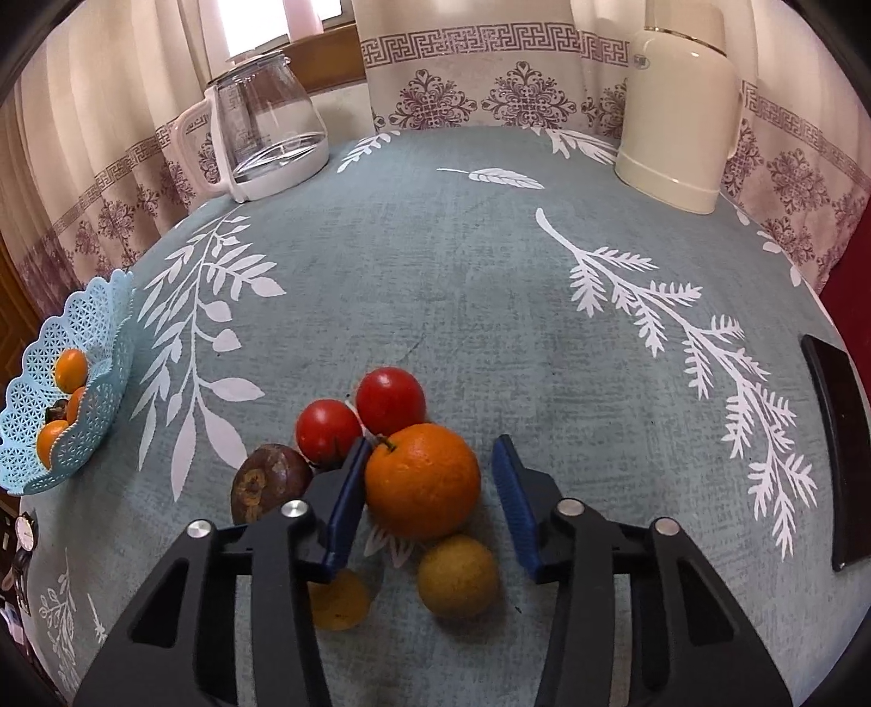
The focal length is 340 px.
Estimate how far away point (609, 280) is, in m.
0.176
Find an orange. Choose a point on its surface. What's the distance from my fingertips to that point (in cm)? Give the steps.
Where the fingertips would meet: pixel (435, 451), depth ~ 12.9 cm
Orange: pixel (422, 475), depth ~ 9.2 cm
Ahead = object depth - fingertip depth = 9.2 - 12.9 = -3.7 cm
Right of the fingertips ~ -0.4 cm
Down from the fingertips ~ -0.3 cm
Distance = sqrt(ahead**2 + right**2 + down**2) = sqrt((-3.7)**2 + (-0.4)**2 + (-0.3)**2) = 3.7 cm
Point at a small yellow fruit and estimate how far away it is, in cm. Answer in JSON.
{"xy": [458, 575], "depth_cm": 8.2}
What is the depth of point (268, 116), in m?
0.302
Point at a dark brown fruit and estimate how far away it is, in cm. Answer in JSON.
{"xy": [276, 475], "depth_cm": 10.6}
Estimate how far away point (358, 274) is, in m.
0.207
